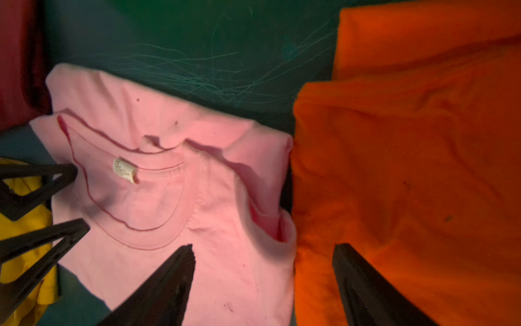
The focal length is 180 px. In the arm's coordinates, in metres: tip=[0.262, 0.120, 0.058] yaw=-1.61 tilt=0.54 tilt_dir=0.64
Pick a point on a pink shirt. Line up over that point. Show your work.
Pink shirt: pixel (203, 197)
Where the gripper would land: (268, 248)
Offset right in the picture ≈ -0.067 m
Offset up in the picture ≈ 0.016 m
Picture right, in the arm's axes = (cos(yaw), sin(yaw)) = (cos(-1.61), sin(-1.61)) = (-0.039, -0.999)
Picture up, in the arm's axes = (-sin(yaw), cos(yaw)) = (0.999, -0.039)
Move = offset right × picture right + offset up × picture up = -0.067 × (-0.039, -0.999) + 0.016 × (0.999, -0.039) = (0.019, 0.066) m
Goal = tip + move = (0.262, 0.120) + (0.019, 0.066) = (0.281, 0.186) m
Distance to move = √(0.019² + 0.066²) = 0.069 m
Lined up already (within 0.02 m)? 0.069 ≥ 0.02, so no
